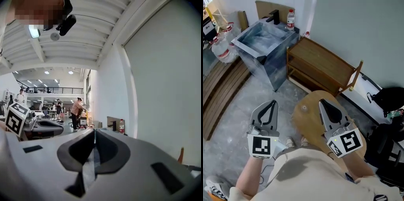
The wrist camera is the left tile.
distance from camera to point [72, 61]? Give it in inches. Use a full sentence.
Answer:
Relative to the camera, point [72, 61] sits at a depth of 68.0 in.
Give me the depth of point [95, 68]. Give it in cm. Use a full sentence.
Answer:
From where the picture was taken, point [95, 68] is about 213.2 cm away.
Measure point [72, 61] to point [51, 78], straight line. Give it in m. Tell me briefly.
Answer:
Straight-line distance, point [72, 61] to point [51, 78]: 6.668 m.
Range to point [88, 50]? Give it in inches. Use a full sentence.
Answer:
The camera sees point [88, 50] at a depth of 59.4 in.
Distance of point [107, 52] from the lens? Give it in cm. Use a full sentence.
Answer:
Point [107, 52] has a depth from the camera of 146.1 cm.
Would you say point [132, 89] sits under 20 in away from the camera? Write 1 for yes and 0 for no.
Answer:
0
